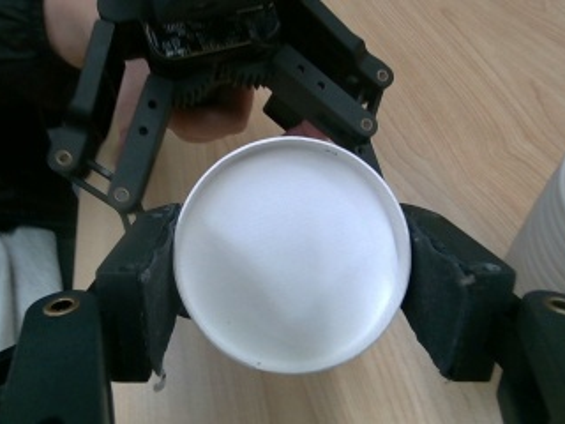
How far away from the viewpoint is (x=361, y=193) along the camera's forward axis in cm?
8.9

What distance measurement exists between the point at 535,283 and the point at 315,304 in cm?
10.1

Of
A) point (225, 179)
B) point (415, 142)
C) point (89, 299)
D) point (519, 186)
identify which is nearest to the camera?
point (89, 299)

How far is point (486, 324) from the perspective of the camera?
0.244 ft

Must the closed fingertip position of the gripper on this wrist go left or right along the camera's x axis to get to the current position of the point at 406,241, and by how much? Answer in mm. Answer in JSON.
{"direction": "right", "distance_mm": 27}

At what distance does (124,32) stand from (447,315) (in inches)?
5.83

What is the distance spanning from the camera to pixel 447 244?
0.268 feet

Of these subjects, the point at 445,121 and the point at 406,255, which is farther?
the point at 445,121

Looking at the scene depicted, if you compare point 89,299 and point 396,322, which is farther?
point 396,322

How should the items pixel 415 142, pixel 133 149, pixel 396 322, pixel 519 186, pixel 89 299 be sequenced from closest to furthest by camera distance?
pixel 89 299 < pixel 133 149 < pixel 396 322 < pixel 519 186 < pixel 415 142

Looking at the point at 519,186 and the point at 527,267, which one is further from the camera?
the point at 519,186

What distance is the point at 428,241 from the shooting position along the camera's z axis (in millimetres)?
85

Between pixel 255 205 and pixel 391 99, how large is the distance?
0.802 ft

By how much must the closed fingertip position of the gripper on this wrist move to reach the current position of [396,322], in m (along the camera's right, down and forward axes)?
(0.059, 0.050, 0.094)

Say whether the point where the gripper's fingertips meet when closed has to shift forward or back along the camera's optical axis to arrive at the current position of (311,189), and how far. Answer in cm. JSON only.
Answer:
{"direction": "back", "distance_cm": 2.4}

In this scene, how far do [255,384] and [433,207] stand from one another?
147 mm

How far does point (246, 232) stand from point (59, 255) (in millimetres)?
331

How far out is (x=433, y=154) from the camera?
26.3cm

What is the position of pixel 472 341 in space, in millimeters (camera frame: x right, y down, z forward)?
(36, 25, 76)

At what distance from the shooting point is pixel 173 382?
21.0 cm

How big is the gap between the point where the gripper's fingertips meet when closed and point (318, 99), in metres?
0.07

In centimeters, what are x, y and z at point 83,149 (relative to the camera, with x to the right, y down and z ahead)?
(-7.1, -2.2, 13.1)

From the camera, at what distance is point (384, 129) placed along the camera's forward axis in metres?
0.28

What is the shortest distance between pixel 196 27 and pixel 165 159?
7.09 inches

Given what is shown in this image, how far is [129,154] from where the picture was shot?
135mm

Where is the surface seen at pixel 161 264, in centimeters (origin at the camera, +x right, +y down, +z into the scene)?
(-2.5, 1.1, 7.8)

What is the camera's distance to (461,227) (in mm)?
230
